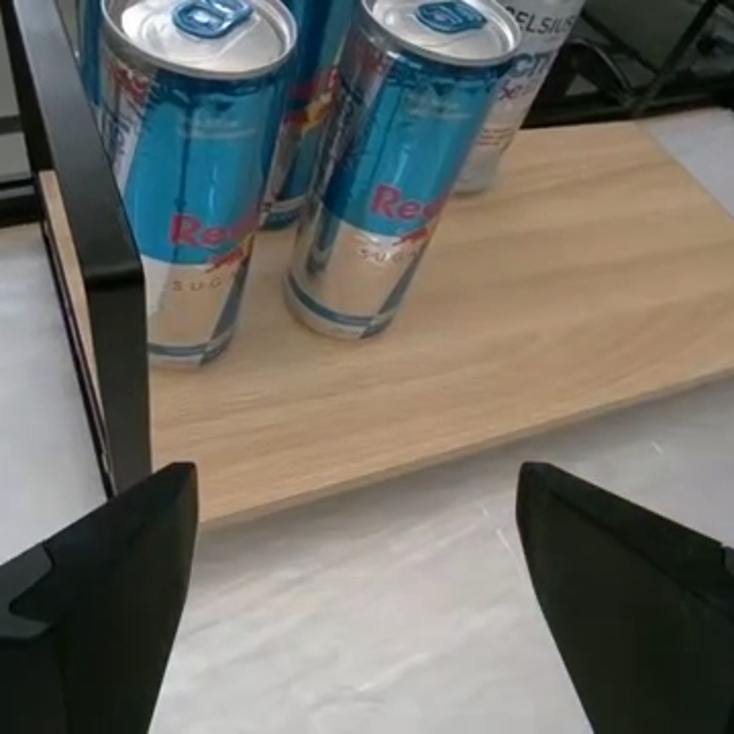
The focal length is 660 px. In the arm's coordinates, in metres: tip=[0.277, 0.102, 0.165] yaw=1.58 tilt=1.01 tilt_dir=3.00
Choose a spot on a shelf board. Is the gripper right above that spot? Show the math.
Shelf board: pixel (602, 296)
Going straight down, the gripper lands at: (218, 698)
Gap right in the image ≈ 0.179 m
Gap up in the image ≈ 0.185 m
Image right, in the arm's axes = (cos(yaw), sin(yaw)) = (cos(1.58), sin(1.58)) = (-0.009, 1.000)
Image up, in the arm's axes = (-sin(yaw), cos(yaw)) = (-1.000, -0.009)
Move = gap right × image right + gap up × image up = 0.179 × (-0.009, 1.000) + 0.185 × (-1.000, -0.009) = (-0.187, 0.177) m
Goal = tip + move = (0.277, 0.102) + (-0.187, 0.177) = (0.090, 0.279) m
Length of the move = √((-0.187)² + 0.177²) = 0.257 m
Lined up (within 0.02 m)? 0.257 ≥ 0.02, so no
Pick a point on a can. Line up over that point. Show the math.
Can: pixel (543, 43)
Going straight down, the gripper lands at: (218, 698)
Gap right in the image ≈ 0.108 m
Gap up in the image ≈ 0.241 m
Image right, in the arm's axes = (cos(yaw), sin(yaw)) = (cos(1.58), sin(1.58)) = (-0.009, 1.000)
Image up, in the arm's axes = (-sin(yaw), cos(yaw)) = (-1.000, -0.009)
Move = gap right × image right + gap up × image up = 0.108 × (-0.009, 1.000) + 0.241 × (-1.000, -0.009) = (-0.242, 0.106) m
Goal = tip + move = (0.277, 0.102) + (-0.242, 0.106) = (0.035, 0.208) m
Length of the move = √((-0.242)² + 0.106²) = 0.264 m
Lined up before moving (within 0.02 m)? 0.264 ≥ 0.02, so no
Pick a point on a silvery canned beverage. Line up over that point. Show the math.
Silvery canned beverage: pixel (425, 58)
Going straight down, the gripper lands at: (218, 698)
Gap right in the image ≈ 0.026 m
Gap up in the image ≈ 0.133 m
Image right, in the arm's axes = (cos(yaw), sin(yaw)) = (cos(1.58), sin(1.58)) = (-0.009, 1.000)
Image up, in the arm's axes = (-sin(yaw), cos(yaw)) = (-1.000, -0.009)
Move = gap right × image right + gap up × image up = 0.026 × (-0.009, 1.000) + 0.133 × (-1.000, -0.009) = (-0.133, 0.025) m
Goal = tip + move = (0.277, 0.102) + (-0.133, 0.025) = (0.144, 0.127) m
Length of the move = √((-0.133)² + 0.025²) = 0.135 m
Lined up before moving (within 0.02 m)? 0.135 ≥ 0.02, so no
